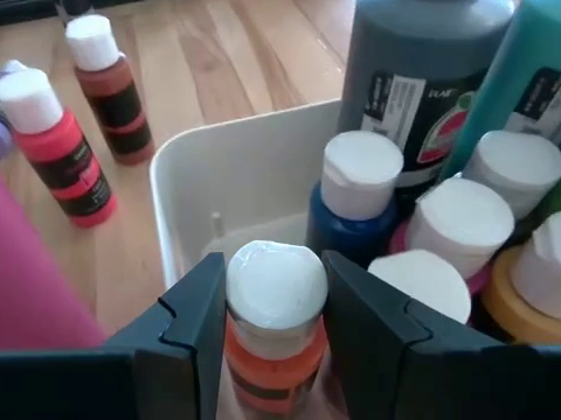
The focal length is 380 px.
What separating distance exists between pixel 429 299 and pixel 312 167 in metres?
0.13

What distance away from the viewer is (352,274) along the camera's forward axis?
0.09 m

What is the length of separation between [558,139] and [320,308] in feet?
0.37

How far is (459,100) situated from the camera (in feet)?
0.45

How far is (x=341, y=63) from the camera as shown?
359 millimetres

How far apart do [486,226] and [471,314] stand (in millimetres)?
43

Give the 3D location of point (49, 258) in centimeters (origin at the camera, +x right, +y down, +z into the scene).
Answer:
(-9.2, 1.9, 14.4)

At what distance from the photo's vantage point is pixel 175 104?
32.2cm

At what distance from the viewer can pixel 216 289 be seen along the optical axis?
8.1cm

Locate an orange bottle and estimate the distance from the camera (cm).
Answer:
(272, 315), 9.2 cm

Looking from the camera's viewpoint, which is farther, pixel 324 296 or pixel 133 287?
pixel 133 287

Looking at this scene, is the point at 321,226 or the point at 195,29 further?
the point at 195,29

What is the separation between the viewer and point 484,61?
12.8 cm

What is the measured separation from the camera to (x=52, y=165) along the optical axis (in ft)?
0.64

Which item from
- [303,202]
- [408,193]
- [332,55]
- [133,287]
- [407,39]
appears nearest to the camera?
[407,39]

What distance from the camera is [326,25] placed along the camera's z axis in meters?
0.41

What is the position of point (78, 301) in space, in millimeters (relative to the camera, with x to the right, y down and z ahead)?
(-95, 43, 171)

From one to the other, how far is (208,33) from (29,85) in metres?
0.27
